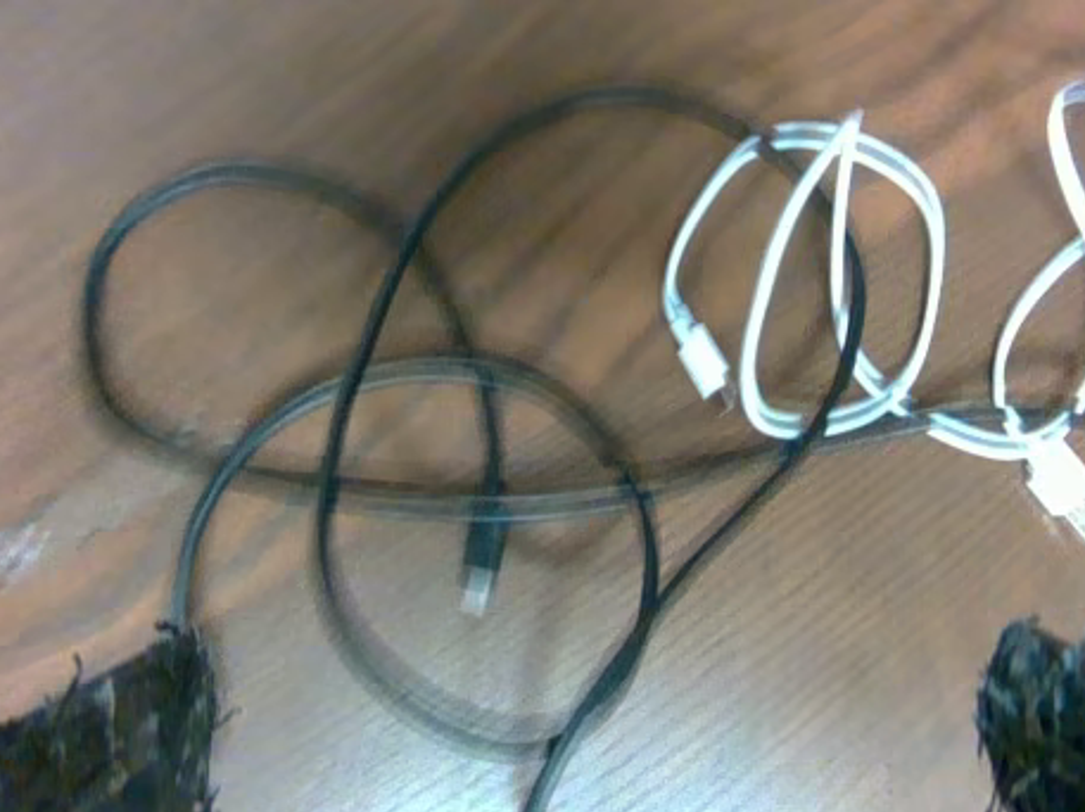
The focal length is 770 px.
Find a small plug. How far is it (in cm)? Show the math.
Location: (485, 530)
Endpoints: (471, 612), (493, 503)
Span in pixels = √((493 − 471)² + (612 − 503)²) = 111 px
Actual span ≈ 3.3 cm
Distance from the camera = focal length × actual span ÷ span in pixels = 770 × 3.3 ÷ 111 = 22.9 cm
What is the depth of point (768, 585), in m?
0.235
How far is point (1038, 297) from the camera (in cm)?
24.6
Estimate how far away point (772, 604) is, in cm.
23.5
